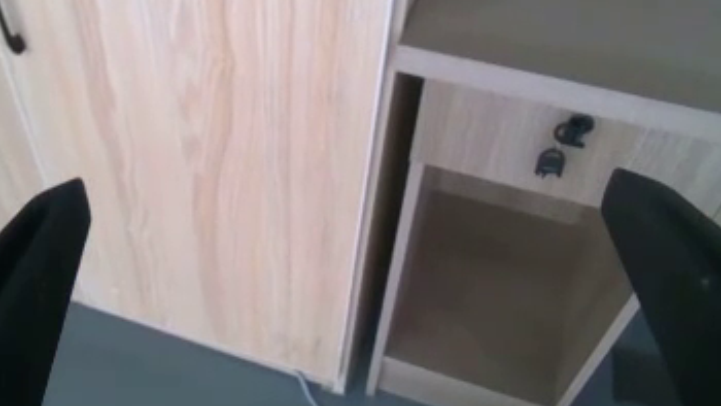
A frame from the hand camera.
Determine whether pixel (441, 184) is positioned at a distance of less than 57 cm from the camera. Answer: No.
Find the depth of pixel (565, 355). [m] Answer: 1.038 m.
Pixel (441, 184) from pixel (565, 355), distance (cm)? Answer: 38.3 cm.
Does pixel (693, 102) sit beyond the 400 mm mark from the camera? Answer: Yes.
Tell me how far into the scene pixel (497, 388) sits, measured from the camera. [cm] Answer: 105.1 cm.
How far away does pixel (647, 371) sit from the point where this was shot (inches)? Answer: 47.7 in.
